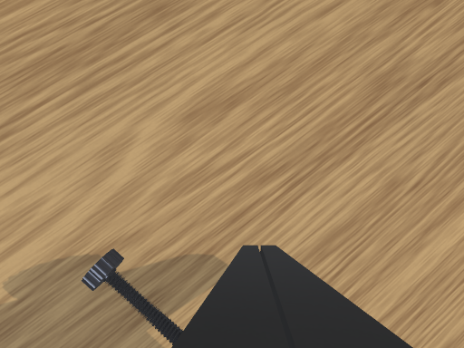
the bolt L-R distance from jaws	Left: 43 mm.
closer to TCP (pixel [458, 129]/pixel [130, 201])	Pixel [130, 201].
lateral and vertical gripper move to pixel [66, 166]	Left: 60 mm / up: 25 mm.
forward reach from the gripper tips to pixel [66, 166]	11 mm.
